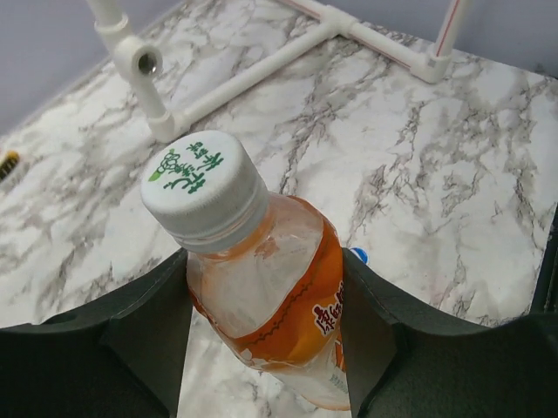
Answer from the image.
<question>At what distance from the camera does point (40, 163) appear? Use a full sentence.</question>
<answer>Point (40, 163) has a depth from the camera of 47.8 centimeters.</answer>
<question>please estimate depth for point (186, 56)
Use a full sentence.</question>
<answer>Point (186, 56) appears at a camera distance of 59.3 centimeters.</answer>
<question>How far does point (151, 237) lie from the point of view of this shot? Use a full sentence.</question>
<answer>Looking through the camera, point (151, 237) is about 41.3 centimeters away.</answer>
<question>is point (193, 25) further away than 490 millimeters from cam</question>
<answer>Yes</answer>
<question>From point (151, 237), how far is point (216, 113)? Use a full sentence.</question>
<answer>The distance from point (151, 237) to point (216, 113) is 21.7 centimeters.</answer>
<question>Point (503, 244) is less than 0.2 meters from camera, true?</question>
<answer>No</answer>
